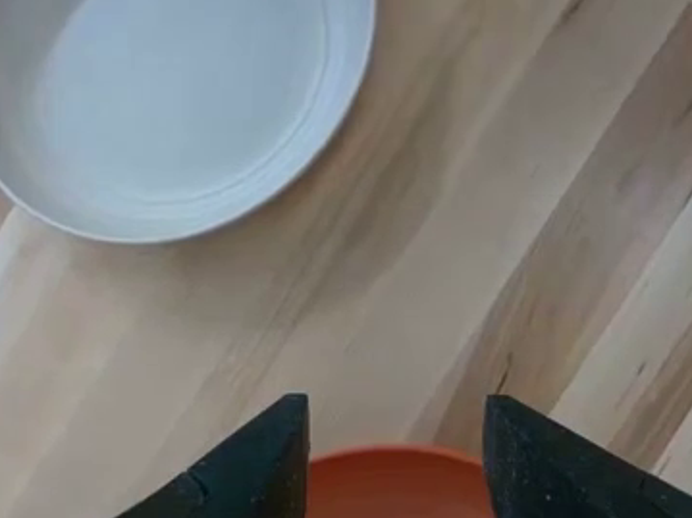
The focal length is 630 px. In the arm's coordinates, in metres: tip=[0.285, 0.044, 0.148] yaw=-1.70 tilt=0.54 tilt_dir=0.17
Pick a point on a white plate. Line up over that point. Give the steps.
White plate: pixel (157, 77)
Where the gripper would land: (438, 419)
Error right in the image ≈ -0.131 m
Error up in the image ≈ 0.164 m
Image right, in the arm's axes = (cos(yaw), sin(yaw)) = (cos(-1.70), sin(-1.70)) = (-0.129, -0.992)
Image up, in the arm's axes = (-sin(yaw), cos(yaw)) = (0.992, -0.129)
Move = error right × image right + error up × image up = -0.131 × (-0.129, -0.992) + 0.164 × (0.992, -0.129) = (0.180, 0.109) m
Goal = tip + move = (0.285, 0.044) + (0.180, 0.109) = (0.465, 0.153) m
Distance to move = √(0.180² + 0.109²) = 0.210 m
Lined up already (within 0.02 m)? 0.210 ≥ 0.02, so no
